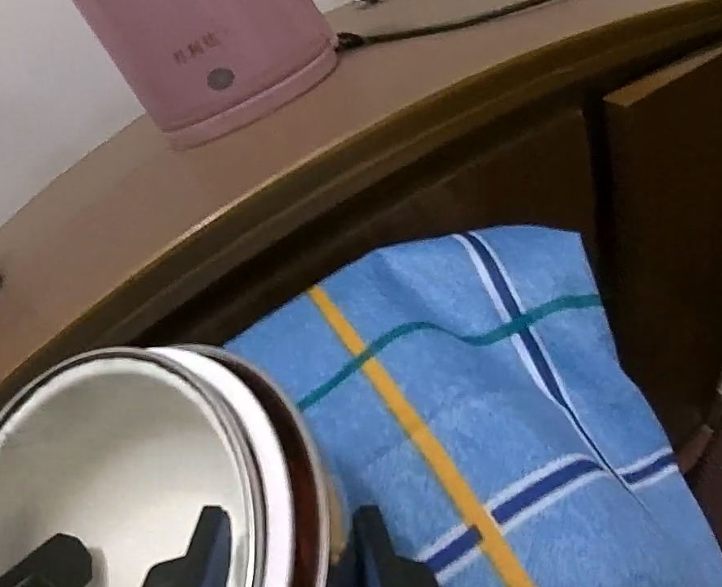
camera to the spot at column 694, row 221 distance pls
Use a full sentence.
=> Along the camera's viewing axis, the spot at column 694, row 221 is 14.1 inches out.
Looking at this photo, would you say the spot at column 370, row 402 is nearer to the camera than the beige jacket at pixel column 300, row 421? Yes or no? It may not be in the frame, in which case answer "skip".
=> skip
Please determine how far apart the bowl at pixel column 107, row 459 and the spot at column 181, row 504 are. Use a full sentence. It may not be in the frame, in which case answer "skip".
=> The distance separating the bowl at pixel column 107, row 459 and the spot at column 181, row 504 is roughly 1.1 inches.
